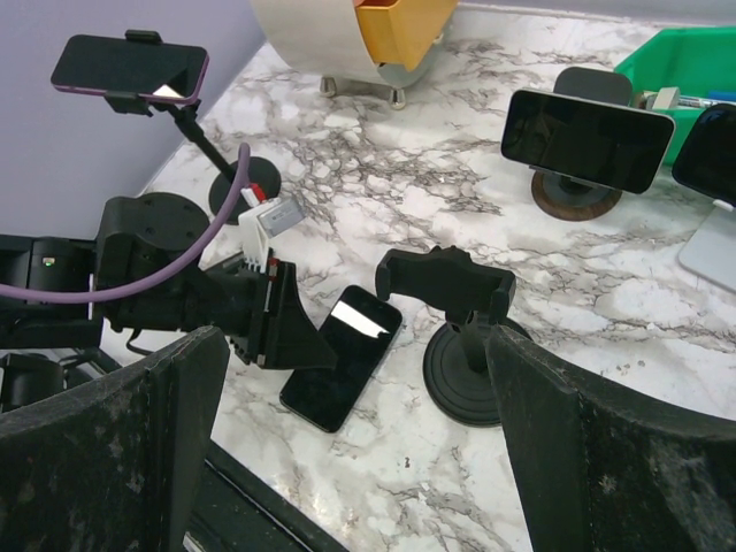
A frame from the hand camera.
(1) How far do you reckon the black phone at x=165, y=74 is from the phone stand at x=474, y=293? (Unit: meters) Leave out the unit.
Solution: 0.387
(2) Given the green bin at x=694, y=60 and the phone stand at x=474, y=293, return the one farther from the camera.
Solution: green bin
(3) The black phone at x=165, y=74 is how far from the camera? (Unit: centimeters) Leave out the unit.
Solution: 44.4
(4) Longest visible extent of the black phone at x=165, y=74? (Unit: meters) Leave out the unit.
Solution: 0.145
